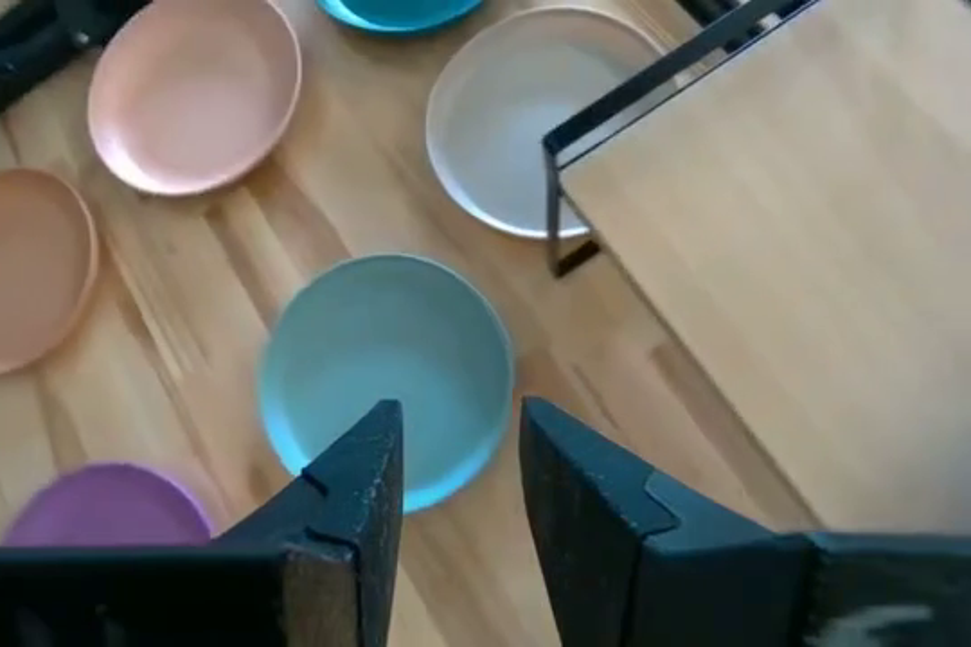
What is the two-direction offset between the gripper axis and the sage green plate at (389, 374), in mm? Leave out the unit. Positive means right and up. [-26, -133]
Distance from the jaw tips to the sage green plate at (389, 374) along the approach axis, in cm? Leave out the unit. 30.0
